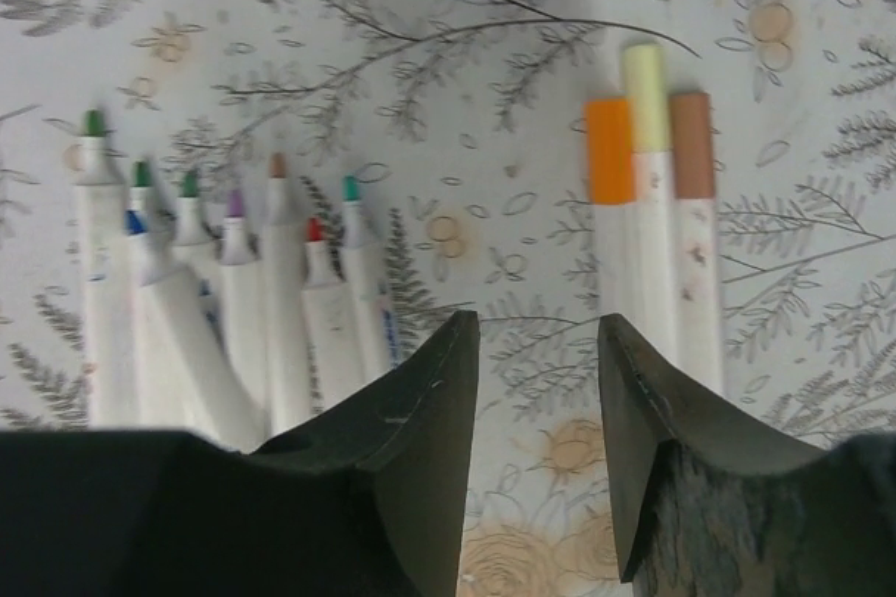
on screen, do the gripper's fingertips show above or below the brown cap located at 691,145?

below

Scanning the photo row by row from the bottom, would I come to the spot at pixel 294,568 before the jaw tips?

yes

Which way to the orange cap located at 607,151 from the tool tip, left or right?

right

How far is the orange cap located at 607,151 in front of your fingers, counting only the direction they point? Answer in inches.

2.3

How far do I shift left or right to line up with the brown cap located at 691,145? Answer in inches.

1.8 to the right

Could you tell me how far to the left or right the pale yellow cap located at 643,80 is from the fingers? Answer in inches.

1.2 to the right

